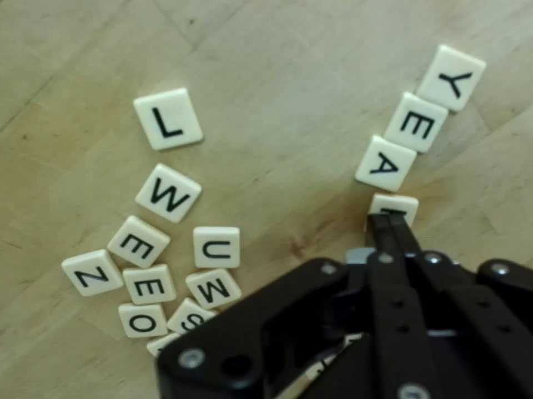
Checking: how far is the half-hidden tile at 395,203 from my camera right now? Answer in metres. 0.170 m
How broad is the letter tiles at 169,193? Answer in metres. 0.019 m
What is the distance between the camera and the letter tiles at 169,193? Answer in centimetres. 15.6 cm
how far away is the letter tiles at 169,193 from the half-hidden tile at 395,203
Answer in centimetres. 9.1 cm
